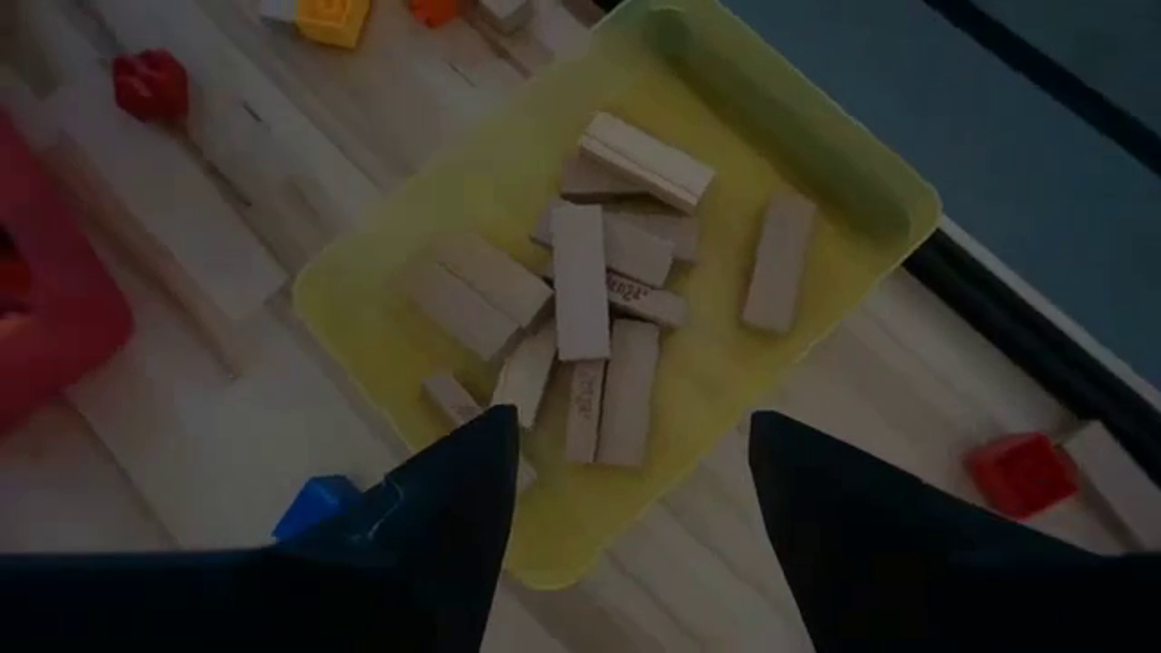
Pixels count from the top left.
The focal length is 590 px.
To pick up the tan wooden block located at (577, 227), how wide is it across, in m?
0.023 m
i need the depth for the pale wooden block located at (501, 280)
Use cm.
30.6 cm
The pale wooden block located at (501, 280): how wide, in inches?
0.9 in
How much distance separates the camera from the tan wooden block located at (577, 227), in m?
0.295 m
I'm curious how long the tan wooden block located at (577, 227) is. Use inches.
3.0 in
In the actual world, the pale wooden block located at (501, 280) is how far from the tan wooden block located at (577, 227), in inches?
1.9 in
